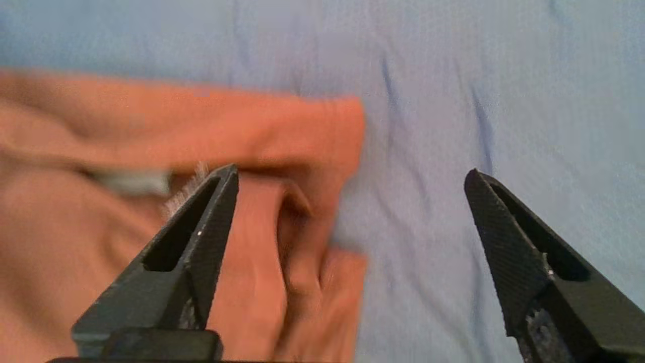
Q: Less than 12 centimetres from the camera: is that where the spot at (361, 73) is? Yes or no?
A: No.
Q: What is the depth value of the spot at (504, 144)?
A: About 23.3 centimetres.
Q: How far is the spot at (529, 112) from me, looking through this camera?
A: About 23.9 centimetres.
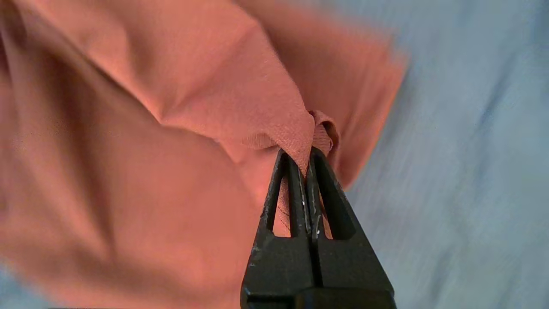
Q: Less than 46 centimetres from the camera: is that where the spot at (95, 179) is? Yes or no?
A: Yes.
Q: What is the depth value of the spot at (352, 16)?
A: About 19.0 centimetres.
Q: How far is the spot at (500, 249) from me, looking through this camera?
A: About 18.1 centimetres.
